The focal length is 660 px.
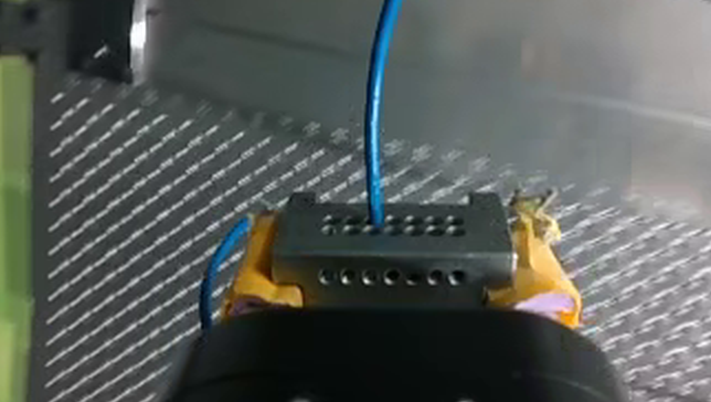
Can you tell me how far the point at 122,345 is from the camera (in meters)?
0.555

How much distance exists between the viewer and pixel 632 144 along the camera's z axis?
1.382ft

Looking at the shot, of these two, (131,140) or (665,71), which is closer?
(665,71)

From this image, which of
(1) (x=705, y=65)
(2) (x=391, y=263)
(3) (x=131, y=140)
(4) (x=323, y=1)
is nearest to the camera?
(2) (x=391, y=263)

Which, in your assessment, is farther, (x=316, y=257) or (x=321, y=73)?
(x=321, y=73)

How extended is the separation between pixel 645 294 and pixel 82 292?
1.414 feet

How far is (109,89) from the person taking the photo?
0.496 meters

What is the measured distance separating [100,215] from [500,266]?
464 mm

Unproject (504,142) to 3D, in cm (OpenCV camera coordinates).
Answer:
(10.0, -3.9, 44.0)

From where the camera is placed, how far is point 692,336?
44.6cm

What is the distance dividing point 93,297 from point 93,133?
13.4 cm

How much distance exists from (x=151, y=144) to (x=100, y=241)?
0.308 ft

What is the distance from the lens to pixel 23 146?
527mm

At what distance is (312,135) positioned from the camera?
18.53 inches

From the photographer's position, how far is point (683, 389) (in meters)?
0.458

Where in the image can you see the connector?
(396, 244)

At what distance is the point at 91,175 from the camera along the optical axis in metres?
0.520

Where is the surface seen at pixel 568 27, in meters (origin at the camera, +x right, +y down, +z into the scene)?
(0.133, -0.109, 0.411)
